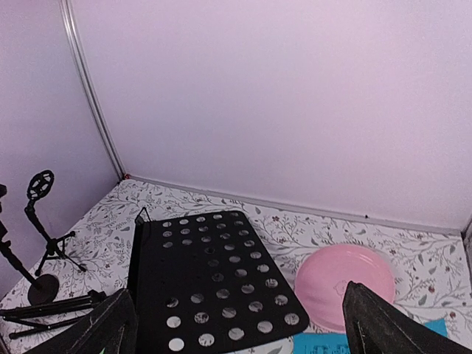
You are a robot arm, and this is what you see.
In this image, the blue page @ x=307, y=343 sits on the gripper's right.
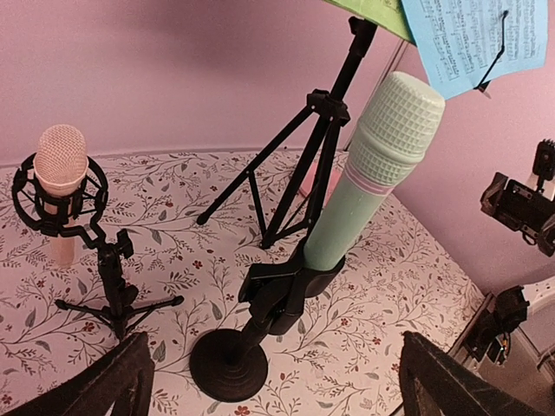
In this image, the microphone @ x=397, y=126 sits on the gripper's right.
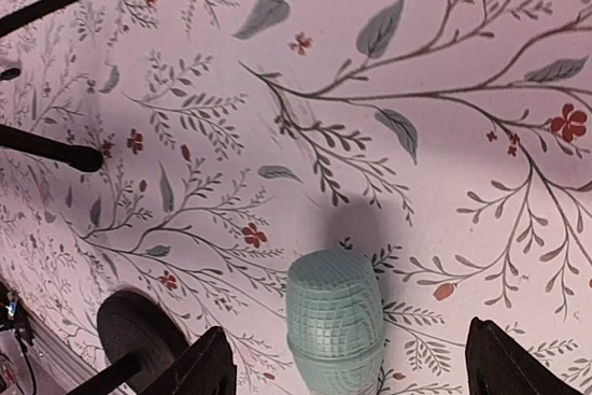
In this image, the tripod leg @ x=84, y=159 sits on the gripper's left.
